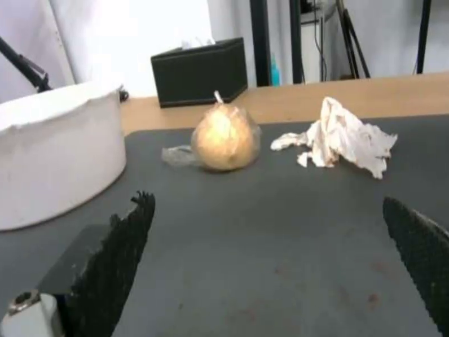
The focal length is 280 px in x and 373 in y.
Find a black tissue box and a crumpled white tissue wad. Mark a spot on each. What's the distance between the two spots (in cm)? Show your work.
Black tissue box: pixel (199, 71), depth: about 63.3 cm
Crumpled white tissue wad: pixel (340, 137), depth: about 32.3 cm
Difference across the image: about 27.4 cm
Depth difference = 63.3 - 32.3 = 31.0 cm
Straight-line distance = sqrt(difference across the image^2 + depth difference^2) = sqrt(27.4^2 + 31.0^2) = 41.4 cm
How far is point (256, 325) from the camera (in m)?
0.186
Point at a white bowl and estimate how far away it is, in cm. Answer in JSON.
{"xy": [43, 152], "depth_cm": 30.0}
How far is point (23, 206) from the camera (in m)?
0.317
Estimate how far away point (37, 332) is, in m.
0.062
